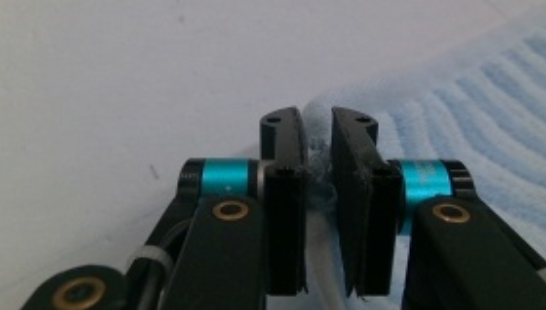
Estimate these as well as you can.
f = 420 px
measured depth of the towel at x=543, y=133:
17.0 cm.
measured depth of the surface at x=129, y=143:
13.8 cm.
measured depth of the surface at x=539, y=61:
19.6 cm.
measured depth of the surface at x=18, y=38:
15.3 cm.
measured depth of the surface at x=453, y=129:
16.4 cm.
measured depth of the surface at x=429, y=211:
7.2 cm.
